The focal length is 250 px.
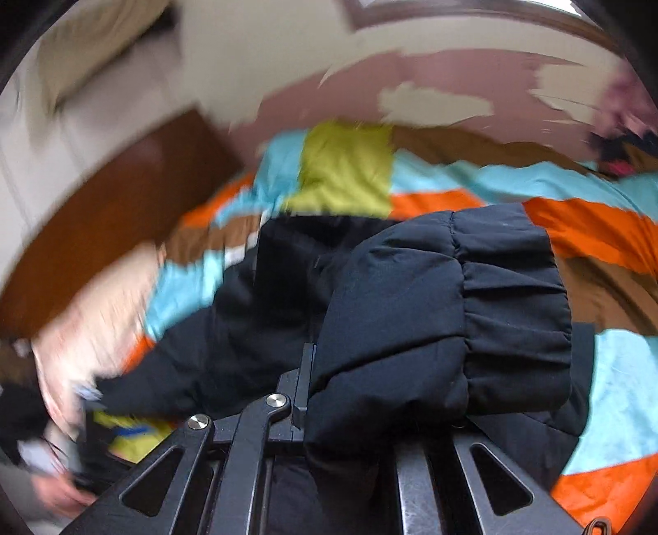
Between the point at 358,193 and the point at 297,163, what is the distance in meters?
0.261

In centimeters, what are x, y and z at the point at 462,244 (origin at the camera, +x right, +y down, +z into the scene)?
(4.9, -1.5, 8.0)

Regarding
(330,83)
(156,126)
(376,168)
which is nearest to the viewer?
(376,168)

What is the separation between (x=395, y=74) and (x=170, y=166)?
0.989m

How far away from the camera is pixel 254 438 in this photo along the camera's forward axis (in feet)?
0.202

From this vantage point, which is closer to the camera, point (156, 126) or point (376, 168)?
point (376, 168)

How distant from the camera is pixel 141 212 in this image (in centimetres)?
84.4

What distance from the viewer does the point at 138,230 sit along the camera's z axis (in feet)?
2.787

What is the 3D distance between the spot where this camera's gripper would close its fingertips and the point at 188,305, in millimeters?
466

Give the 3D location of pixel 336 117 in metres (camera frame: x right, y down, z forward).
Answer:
(0.043, -0.623, 0.785)

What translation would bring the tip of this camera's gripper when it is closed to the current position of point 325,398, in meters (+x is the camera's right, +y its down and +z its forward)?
(-0.001, -0.004, -0.060)

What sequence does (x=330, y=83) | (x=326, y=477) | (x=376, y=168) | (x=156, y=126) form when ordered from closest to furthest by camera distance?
(x=326, y=477) < (x=376, y=168) < (x=330, y=83) < (x=156, y=126)

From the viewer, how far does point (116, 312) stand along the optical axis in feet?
1.817

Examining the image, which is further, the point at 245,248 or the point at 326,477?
the point at 245,248

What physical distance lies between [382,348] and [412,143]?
2.191 feet

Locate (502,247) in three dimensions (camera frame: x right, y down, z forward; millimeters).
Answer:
(64, -14, 75)

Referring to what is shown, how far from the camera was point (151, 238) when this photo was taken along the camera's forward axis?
907mm

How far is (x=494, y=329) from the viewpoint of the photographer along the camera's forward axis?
6.2cm

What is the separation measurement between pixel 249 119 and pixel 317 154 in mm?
591

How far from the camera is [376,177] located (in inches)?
21.13

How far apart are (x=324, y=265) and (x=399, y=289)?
0.774 feet

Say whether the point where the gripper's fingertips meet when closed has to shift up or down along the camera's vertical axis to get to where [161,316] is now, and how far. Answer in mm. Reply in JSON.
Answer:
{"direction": "down", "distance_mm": 40}

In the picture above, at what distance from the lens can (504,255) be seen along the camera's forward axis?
0.244 feet

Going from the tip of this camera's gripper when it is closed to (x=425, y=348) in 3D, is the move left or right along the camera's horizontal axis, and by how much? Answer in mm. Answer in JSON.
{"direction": "right", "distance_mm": 27}

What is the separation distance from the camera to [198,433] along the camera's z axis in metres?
0.060

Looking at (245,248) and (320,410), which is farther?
(245,248)

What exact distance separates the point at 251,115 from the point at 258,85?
165 mm
